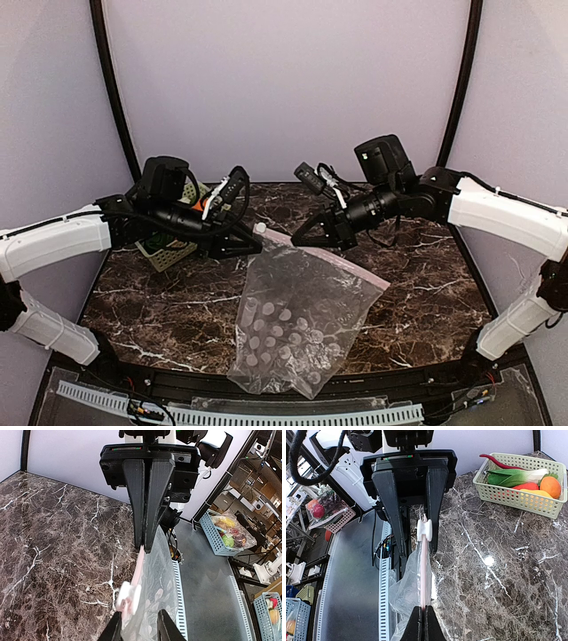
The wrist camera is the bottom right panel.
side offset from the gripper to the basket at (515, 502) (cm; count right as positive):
27.6
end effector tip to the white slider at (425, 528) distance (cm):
6.0
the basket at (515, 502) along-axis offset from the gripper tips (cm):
33.3
